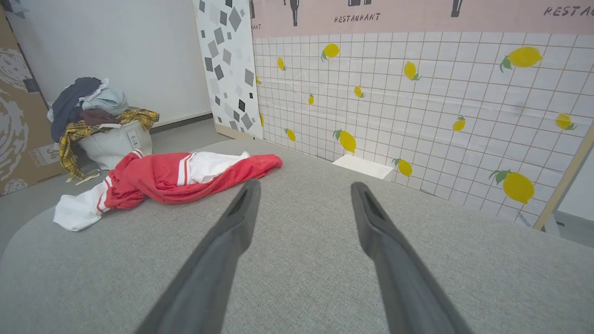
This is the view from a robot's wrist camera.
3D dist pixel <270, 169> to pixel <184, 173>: 151 mm
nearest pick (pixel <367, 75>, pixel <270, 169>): pixel <270, 169>
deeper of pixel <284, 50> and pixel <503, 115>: pixel <284, 50>
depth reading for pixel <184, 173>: 377 mm
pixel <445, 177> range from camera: 796 mm
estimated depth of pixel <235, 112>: 1467 mm
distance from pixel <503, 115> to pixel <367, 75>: 435 mm
